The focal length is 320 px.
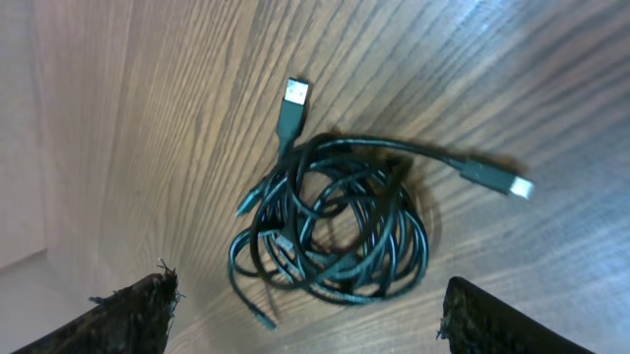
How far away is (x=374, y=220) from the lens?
6.28 inches

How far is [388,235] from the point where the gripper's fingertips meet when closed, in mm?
80

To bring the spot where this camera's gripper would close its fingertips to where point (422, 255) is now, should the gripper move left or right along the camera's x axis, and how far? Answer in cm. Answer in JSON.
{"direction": "right", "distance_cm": 5.8}

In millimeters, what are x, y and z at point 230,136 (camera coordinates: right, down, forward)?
(-62, -30, 245)

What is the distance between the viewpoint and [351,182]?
0.18 meters

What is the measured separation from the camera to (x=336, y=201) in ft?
0.59

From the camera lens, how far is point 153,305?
7.7 centimetres

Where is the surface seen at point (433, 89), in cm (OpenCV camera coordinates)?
(5.8, -4.1, 15.2)

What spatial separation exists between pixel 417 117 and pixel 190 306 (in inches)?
15.34

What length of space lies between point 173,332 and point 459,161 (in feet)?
1.69

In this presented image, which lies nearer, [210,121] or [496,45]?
[496,45]

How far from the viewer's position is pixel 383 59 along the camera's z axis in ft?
0.52

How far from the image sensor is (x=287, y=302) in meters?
0.29

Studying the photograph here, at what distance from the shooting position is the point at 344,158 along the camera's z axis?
0.18 m

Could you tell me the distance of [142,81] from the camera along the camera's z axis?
0.28 meters

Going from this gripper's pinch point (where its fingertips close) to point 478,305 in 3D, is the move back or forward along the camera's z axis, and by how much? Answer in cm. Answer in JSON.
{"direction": "back", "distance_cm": 2.1}

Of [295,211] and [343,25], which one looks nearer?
[343,25]

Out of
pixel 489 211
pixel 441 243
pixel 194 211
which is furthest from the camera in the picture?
pixel 194 211

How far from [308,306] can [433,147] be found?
181mm

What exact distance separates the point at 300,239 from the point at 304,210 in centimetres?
2.2

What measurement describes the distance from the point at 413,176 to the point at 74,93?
397 mm

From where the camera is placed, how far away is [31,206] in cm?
63.2

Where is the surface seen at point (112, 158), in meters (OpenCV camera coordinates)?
(-0.237, -0.019, 0.376)

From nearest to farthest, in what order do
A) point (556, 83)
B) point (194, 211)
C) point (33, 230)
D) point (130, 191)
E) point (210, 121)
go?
1. point (556, 83)
2. point (210, 121)
3. point (194, 211)
4. point (130, 191)
5. point (33, 230)

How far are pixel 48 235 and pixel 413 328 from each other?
0.85m

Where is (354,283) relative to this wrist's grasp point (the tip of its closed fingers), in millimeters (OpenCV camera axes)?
(26, 32, 102)

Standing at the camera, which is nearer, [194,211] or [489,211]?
[489,211]
